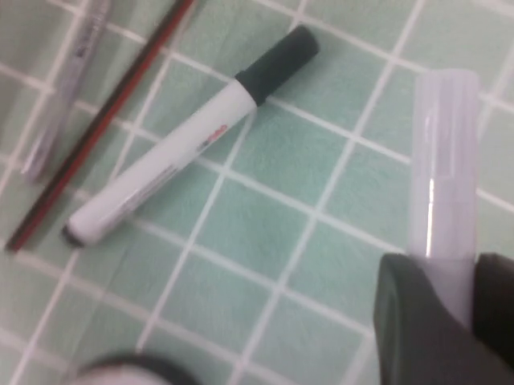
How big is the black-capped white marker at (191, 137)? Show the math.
Actual span ~ 14.7 cm
Edge pixels: (69, 241), (312, 35)
Apparent span = sqrt((312 - 69)**2 + (241 - 35)**2) = 319 px
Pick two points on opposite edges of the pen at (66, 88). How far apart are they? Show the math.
Actual span ~ 1.1 cm
Edge pixels: (57, 85), (77, 93)
Apparent span = sqrt((77 - 57)**2 + (93 - 85)**2) = 22 px
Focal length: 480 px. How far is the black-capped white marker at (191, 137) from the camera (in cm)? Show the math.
Depth = focal length * actual span / apparent span = 480 * 14.7 / 319 = 22.1 cm
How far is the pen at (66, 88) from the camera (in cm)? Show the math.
Depth = focal length * actual span / apparent span = 480 * 1.1 / 22 = 24.0 cm
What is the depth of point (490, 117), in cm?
23.0
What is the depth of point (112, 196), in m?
0.22
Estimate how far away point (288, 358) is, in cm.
23.7
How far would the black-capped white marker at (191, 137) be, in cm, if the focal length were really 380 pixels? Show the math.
Depth = focal length * actual span / apparent span = 380 * 14.7 / 319 = 17.5 cm
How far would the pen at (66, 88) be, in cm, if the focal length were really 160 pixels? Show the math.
Depth = focal length * actual span / apparent span = 160 * 1.1 / 22 = 8.0 cm
